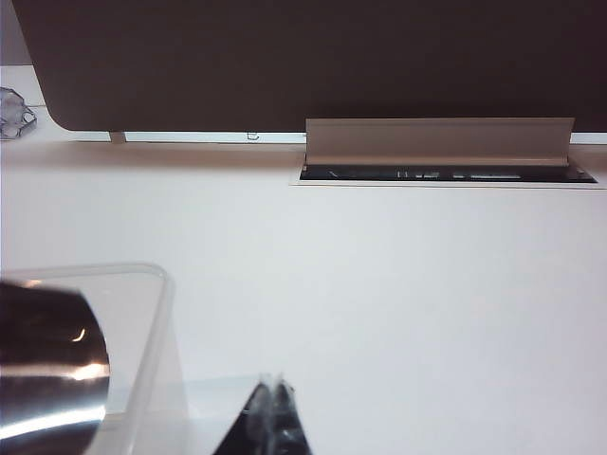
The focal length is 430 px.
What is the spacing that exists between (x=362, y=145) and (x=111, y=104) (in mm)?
388

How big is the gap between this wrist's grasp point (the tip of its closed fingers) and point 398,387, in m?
0.207

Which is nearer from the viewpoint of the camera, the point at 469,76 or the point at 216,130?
the point at 469,76

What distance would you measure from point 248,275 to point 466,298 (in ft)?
0.613

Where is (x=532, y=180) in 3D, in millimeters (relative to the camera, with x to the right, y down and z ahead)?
(283, -58, 549)

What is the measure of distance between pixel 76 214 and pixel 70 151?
24.0 cm

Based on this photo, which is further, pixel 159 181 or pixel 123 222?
pixel 159 181

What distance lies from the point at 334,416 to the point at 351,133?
43.7 cm

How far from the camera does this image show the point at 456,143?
612mm

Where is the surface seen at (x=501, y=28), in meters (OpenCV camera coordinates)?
(0.241, -0.247, 0.543)

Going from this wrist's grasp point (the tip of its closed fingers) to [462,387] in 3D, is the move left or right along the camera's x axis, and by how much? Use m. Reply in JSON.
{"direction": "right", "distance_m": 0.107}

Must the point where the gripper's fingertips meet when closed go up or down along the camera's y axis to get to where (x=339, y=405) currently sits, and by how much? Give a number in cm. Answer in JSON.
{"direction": "down", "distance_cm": 7.4}

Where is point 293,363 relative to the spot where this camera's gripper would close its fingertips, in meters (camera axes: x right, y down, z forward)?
(-0.002, 0.058, 0.202)

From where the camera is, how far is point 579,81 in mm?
566

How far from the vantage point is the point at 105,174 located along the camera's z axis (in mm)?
599

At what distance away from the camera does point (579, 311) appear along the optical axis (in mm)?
338

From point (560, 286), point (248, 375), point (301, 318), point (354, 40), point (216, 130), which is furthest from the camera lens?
point (216, 130)

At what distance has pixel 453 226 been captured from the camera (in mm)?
458

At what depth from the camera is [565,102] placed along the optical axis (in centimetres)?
58.3

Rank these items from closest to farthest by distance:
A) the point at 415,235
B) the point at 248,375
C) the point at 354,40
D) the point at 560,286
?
the point at 248,375 < the point at 560,286 < the point at 415,235 < the point at 354,40

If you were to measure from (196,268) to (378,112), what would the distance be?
362mm

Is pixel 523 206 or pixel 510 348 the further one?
pixel 523 206

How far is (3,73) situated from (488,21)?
1248 mm

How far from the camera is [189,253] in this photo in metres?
0.421

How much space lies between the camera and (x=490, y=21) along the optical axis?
540 millimetres

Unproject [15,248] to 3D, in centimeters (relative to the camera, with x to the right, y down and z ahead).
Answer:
(-29.5, 2.3, 43.6)

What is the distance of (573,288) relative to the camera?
36.3 centimetres
